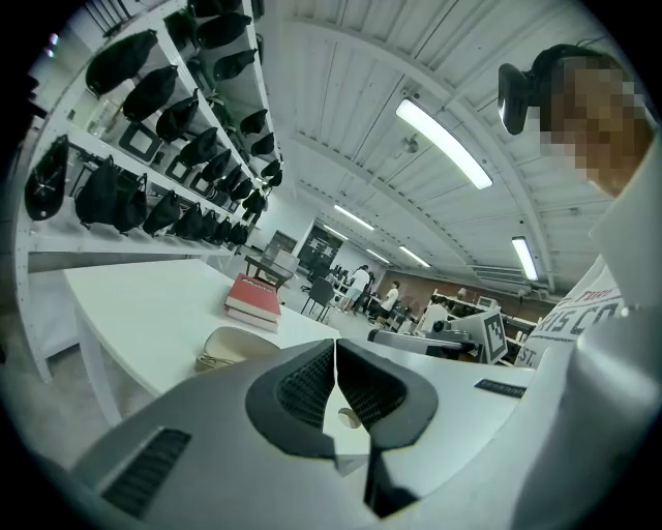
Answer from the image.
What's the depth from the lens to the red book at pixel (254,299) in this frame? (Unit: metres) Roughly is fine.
0.5 metres from the camera.
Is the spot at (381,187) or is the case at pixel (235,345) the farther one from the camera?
The spot at (381,187) is further away.
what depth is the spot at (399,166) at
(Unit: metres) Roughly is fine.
Around 2.0 metres.
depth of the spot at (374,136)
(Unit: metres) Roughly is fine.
1.7 metres from the camera.
